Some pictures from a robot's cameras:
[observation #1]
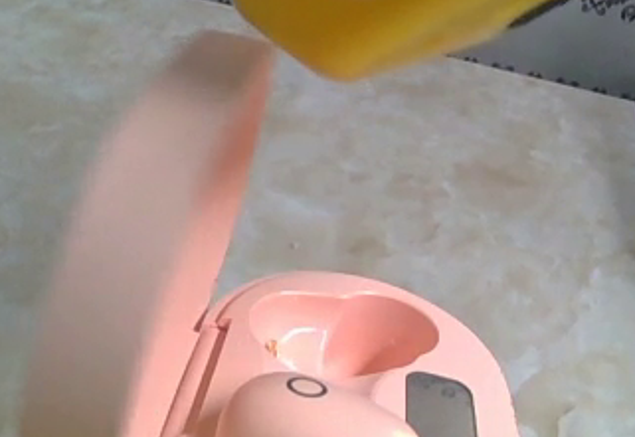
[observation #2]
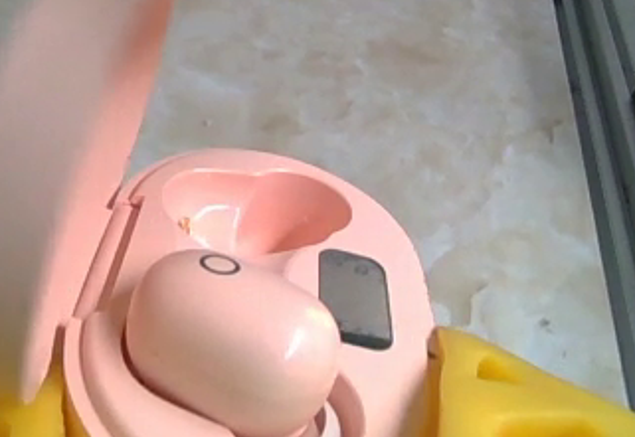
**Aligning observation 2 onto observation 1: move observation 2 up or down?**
down

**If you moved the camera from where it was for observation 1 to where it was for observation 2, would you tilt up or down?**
down

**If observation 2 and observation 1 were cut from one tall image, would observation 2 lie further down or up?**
down

